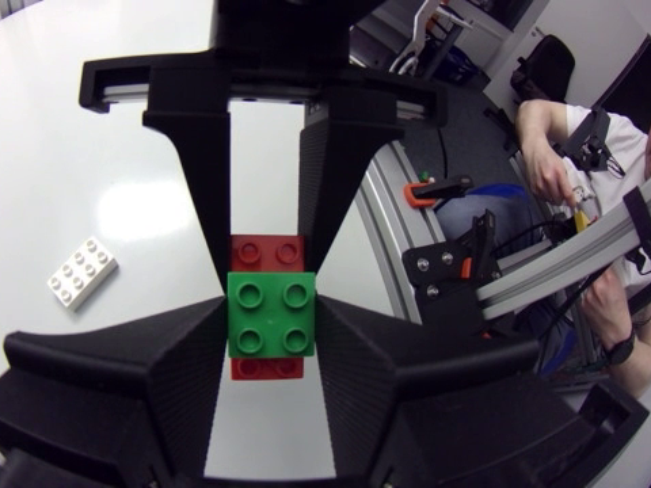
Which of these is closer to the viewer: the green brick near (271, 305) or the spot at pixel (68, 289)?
The green brick near (271, 305)
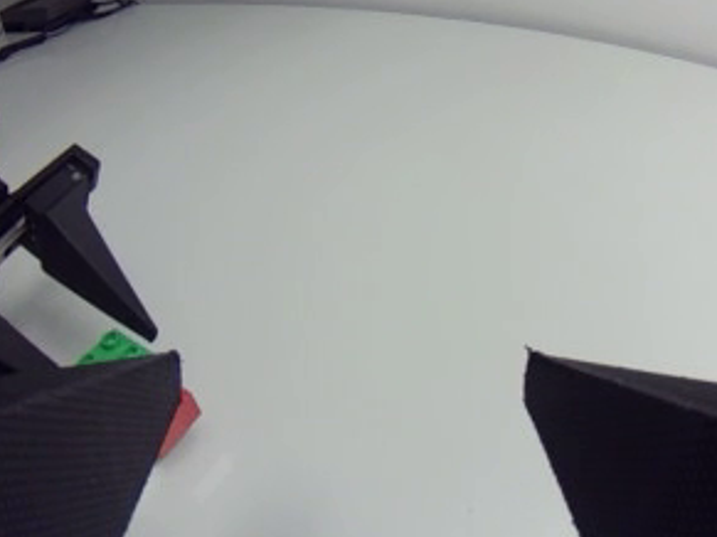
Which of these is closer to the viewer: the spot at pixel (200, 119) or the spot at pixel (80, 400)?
The spot at pixel (80, 400)
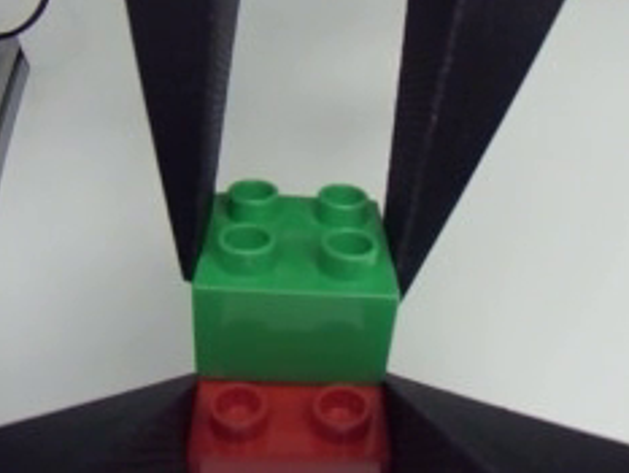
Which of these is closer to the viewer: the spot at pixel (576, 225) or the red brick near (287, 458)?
The red brick near (287, 458)
